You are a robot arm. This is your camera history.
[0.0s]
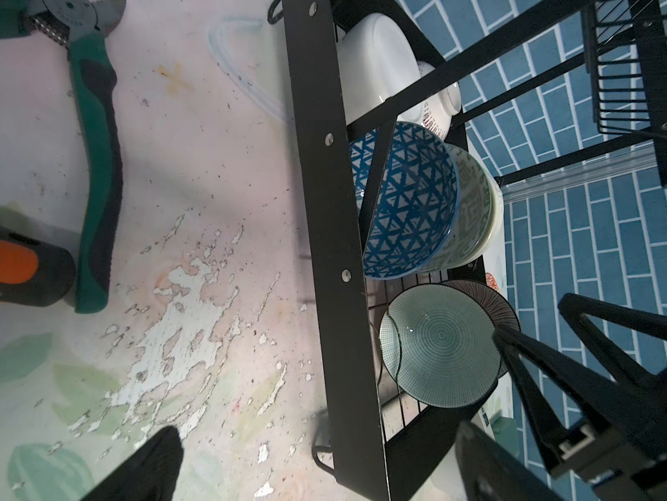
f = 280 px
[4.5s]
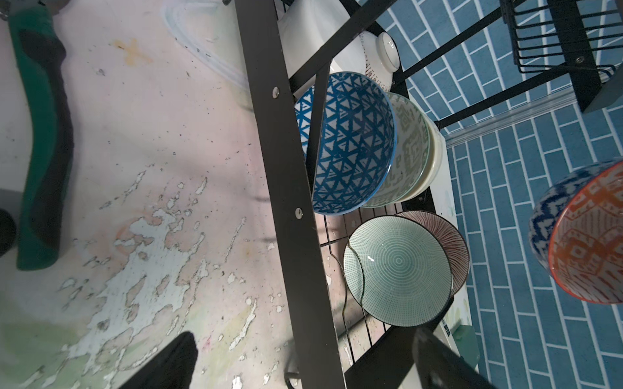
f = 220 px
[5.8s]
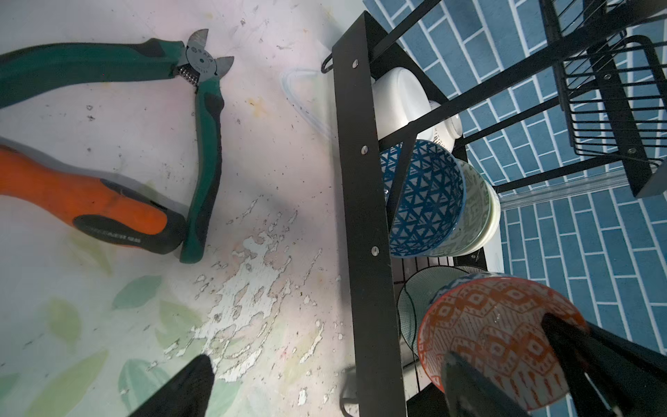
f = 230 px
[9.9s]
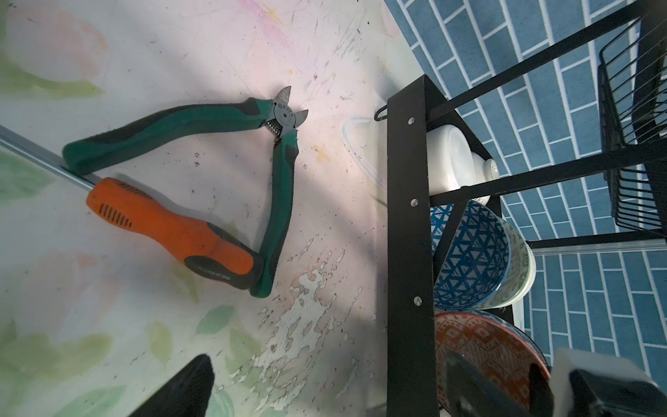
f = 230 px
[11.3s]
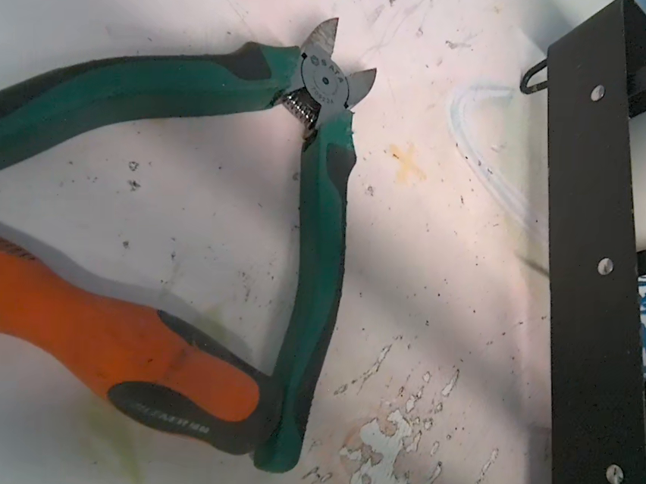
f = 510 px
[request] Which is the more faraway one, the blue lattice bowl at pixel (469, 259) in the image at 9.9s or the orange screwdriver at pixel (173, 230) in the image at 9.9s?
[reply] The blue lattice bowl.
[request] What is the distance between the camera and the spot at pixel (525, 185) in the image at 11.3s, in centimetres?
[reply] 30.9 cm.
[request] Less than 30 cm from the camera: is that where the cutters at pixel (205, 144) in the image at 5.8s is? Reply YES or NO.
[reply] YES.
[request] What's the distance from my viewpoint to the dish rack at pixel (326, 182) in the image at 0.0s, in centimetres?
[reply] 21.7 cm.
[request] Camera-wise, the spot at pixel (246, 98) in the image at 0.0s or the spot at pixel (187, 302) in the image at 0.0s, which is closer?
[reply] The spot at pixel (187, 302) in the image at 0.0s.
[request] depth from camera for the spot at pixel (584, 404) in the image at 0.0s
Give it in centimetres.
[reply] 13.9 cm.
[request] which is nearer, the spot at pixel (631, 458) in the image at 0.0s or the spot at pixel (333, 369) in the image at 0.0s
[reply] The spot at pixel (631, 458) in the image at 0.0s.
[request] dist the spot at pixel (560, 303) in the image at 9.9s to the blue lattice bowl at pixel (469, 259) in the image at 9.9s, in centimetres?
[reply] 76.5 cm.
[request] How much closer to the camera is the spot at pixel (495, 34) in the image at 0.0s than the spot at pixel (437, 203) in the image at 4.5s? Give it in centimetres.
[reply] 46.5 cm.
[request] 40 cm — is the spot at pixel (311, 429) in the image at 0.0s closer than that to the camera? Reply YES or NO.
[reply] YES.
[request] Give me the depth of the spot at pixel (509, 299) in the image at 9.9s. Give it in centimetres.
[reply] 27.6 cm.
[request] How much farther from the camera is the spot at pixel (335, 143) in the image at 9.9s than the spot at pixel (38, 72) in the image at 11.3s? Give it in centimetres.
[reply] 7.6 cm.
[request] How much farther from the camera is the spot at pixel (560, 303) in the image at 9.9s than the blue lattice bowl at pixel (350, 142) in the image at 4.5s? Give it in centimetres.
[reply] 49.1 cm.
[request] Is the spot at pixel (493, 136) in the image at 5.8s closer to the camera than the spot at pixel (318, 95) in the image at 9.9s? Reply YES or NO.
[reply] NO.
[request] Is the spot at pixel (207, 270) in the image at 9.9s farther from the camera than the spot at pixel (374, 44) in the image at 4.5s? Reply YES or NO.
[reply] NO.
